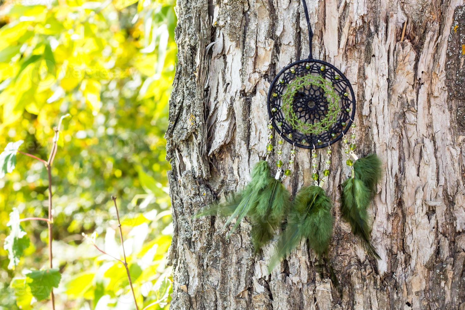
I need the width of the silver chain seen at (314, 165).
0.6 cm
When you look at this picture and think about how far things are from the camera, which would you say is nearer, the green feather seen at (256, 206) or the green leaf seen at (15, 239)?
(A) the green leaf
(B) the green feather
B
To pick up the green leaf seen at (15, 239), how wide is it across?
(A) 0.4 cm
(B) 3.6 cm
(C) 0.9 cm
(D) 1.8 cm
B
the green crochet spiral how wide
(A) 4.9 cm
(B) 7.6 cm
B
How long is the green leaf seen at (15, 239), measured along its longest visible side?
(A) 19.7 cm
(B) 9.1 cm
B
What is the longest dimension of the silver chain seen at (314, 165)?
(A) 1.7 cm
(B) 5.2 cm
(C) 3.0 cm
B
